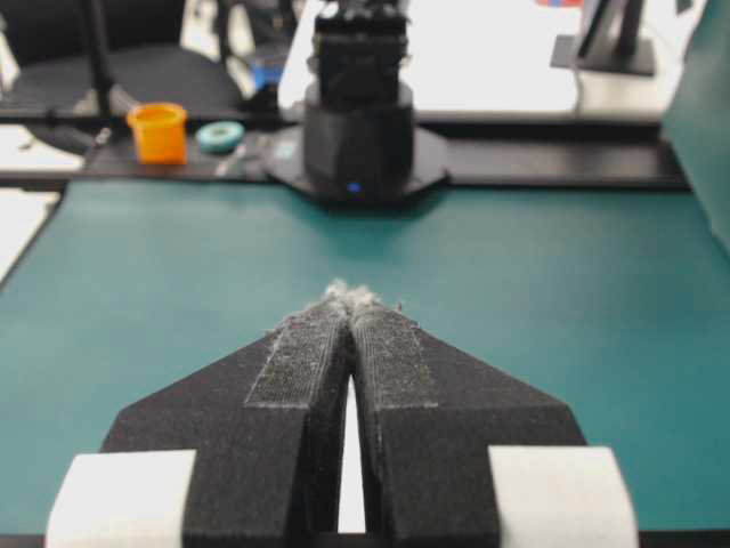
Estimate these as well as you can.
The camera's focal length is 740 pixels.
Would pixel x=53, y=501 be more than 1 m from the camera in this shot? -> No.
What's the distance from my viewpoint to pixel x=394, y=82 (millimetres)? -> About 736 mm.
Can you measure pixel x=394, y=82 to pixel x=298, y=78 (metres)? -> About 0.416 m.
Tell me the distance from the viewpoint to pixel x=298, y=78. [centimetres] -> About 111.6 cm.
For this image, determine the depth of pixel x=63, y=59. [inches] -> About 75.3 in.
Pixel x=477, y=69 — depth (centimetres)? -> About 118.0 cm.
